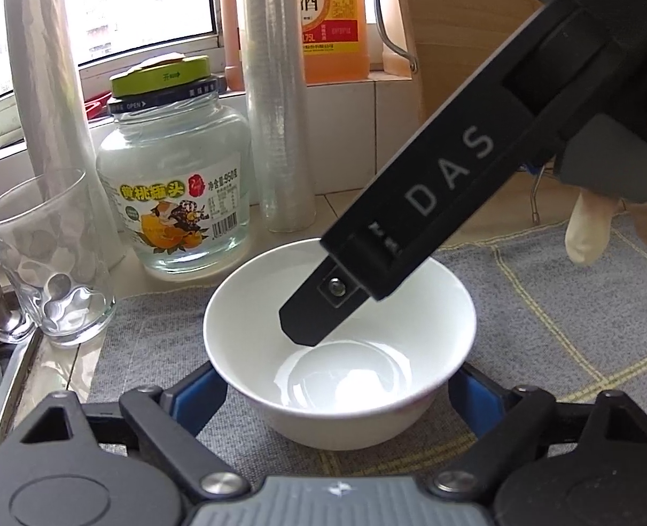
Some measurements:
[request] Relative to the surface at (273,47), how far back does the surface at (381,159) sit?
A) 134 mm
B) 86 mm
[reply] A) 134 mm
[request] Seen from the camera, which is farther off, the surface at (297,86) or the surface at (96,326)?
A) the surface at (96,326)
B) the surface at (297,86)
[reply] B) the surface at (297,86)
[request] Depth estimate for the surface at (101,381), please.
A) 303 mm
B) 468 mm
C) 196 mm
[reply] C) 196 mm
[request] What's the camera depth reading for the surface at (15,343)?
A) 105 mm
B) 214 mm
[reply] B) 214 mm
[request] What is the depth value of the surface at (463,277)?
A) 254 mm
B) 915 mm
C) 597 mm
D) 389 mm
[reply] A) 254 mm
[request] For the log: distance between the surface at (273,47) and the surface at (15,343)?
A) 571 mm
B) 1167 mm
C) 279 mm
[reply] C) 279 mm
